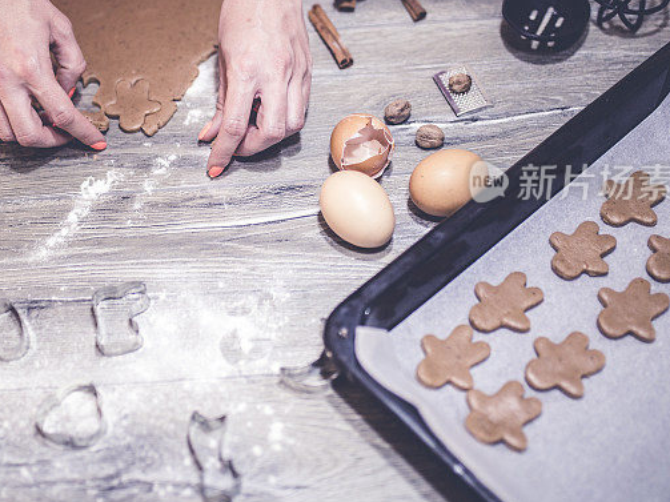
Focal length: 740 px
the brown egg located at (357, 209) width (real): 0.043 m
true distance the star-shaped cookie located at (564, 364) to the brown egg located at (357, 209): 0.152 m
